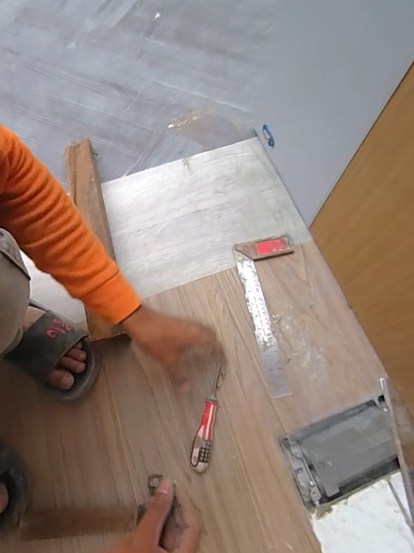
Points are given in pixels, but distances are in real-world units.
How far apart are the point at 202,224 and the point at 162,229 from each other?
0.287 ft

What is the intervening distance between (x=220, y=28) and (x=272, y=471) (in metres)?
1.051

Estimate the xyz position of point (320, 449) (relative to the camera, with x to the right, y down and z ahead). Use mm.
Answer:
(189, 288, 488)

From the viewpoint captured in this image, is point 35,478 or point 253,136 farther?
point 253,136

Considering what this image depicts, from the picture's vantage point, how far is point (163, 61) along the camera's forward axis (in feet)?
2.585

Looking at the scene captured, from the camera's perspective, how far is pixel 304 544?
1.447ft

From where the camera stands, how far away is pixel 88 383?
1.671 feet

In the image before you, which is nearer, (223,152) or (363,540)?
(363,540)

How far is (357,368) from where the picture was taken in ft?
1.739

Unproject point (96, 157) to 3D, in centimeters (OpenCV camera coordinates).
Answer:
(-26.5, -28.6, 70.4)

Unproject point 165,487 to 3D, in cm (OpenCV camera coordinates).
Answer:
(-4.8, 24.4, 33.9)

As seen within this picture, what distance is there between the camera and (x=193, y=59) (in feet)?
2.682

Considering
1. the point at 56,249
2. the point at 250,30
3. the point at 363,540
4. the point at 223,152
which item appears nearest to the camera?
the point at 56,249

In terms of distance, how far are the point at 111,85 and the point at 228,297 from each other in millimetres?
657

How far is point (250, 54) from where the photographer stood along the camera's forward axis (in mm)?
820

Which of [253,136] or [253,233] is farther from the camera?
[253,136]

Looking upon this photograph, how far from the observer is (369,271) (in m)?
0.486

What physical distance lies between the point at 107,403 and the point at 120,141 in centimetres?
59.2

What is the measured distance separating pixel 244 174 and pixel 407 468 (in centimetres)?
63.2

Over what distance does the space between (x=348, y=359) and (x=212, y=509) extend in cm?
33.6

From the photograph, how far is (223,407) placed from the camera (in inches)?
20.17

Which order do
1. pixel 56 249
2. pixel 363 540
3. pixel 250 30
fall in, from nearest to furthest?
pixel 56 249, pixel 363 540, pixel 250 30

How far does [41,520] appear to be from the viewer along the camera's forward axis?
1.428 feet
